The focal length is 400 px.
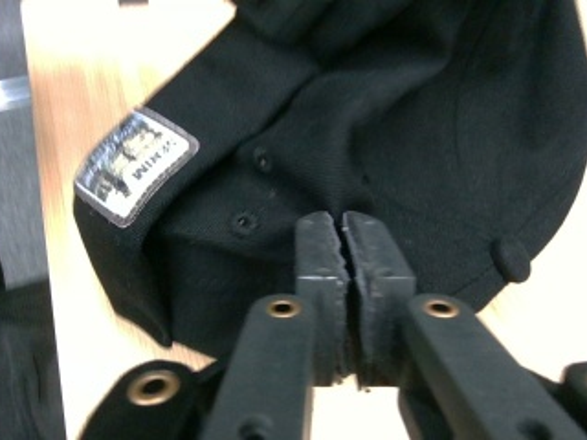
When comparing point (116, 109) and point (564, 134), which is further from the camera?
point (116, 109)

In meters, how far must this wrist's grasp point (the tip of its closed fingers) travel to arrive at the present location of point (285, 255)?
0.015

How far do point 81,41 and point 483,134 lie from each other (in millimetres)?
247

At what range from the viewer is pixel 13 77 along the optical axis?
3.377ft

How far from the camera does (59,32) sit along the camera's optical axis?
260 millimetres

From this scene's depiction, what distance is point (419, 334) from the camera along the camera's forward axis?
0.064 metres

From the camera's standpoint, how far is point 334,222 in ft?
0.375

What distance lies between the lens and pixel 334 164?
0.367 ft

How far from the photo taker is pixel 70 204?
0.646ft

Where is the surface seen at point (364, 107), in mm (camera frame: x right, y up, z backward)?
(22, 35, -122)

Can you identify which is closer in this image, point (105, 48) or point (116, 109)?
point (116, 109)

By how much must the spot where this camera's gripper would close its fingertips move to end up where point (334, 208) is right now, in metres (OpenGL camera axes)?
(0.001, 0.010, -0.002)

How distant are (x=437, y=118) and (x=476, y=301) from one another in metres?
0.077

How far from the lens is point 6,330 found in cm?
27.9

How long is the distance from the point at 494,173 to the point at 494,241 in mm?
30

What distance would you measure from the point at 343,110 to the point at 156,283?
8.2cm

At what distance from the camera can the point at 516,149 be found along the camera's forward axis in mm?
173

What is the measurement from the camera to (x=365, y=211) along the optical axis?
0.437 ft

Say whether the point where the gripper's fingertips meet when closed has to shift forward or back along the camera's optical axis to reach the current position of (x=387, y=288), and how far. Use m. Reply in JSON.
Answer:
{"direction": "back", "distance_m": 0.036}

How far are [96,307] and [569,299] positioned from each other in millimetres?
219

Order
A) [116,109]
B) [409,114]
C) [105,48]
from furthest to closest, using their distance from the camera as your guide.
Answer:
[105,48], [116,109], [409,114]

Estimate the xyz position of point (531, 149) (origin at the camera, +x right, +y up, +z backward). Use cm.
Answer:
(10.5, 3.1, -17.3)

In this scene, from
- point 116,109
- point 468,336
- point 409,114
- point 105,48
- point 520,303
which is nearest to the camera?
point 468,336

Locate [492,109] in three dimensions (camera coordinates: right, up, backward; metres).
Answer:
(0.087, 0.048, -0.171)

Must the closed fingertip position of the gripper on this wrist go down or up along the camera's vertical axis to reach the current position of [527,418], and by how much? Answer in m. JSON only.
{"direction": "down", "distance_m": 0.017}

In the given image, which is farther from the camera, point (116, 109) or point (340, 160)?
point (116, 109)

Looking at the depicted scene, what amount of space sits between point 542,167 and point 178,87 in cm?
15.4
